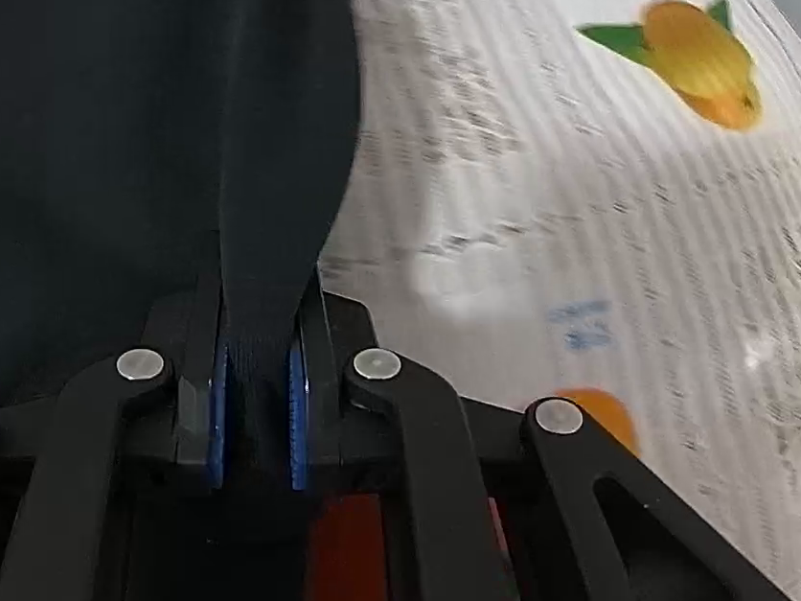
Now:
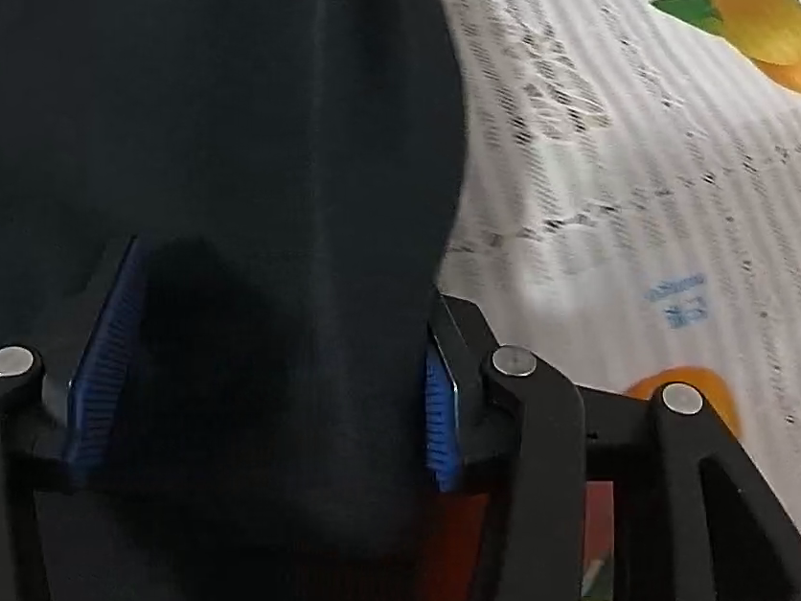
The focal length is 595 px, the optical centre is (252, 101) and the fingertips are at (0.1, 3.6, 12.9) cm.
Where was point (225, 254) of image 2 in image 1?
[133, 249]
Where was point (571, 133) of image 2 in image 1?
[483, 155]
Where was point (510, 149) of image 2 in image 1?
[418, 166]
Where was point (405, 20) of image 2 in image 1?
[315, 34]
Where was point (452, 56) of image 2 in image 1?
[357, 72]
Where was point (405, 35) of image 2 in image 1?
[313, 49]
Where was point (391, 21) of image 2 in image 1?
[302, 34]
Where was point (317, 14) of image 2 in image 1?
[239, 26]
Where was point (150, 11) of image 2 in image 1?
[83, 12]
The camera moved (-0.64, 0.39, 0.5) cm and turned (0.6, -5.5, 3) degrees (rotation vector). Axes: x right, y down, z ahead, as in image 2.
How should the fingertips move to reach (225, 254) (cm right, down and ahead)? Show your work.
Match in image 1: (133, 249)
Lens distortion: too large to triangulate
Depth: about 11.8 cm
Right of the camera = (x - centre x) * depth / focal length = (225 - 252) * 11.8 / 595 = -0.5 cm
Down from the camera = (y - centre y) * depth / focal length = (254 - 101) * 11.8 / 595 = 3.0 cm
Offset = (right, down, depth) - fingertips = (-0.5, 3.0, 11.8) - (0.1, 3.6, 12.9) = (-0.6, -0.6, -1.1) cm
If I closed now, would that point be between the fingertips? yes
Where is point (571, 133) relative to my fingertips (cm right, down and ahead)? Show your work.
Match in image 1: (483, 155)
Lens distortion: too large to triangulate
Depth: about 14.0 cm
Right of the camera: about 8.4 cm
Down from the camera: about 0.8 cm
Offset = (right, down, depth) - fingertips = (8.4, 0.8, 14.0) - (0.1, 3.6, 12.9) = (8.3, -2.8, 1.1) cm
If I closed now, would that point be between the fingertips? no
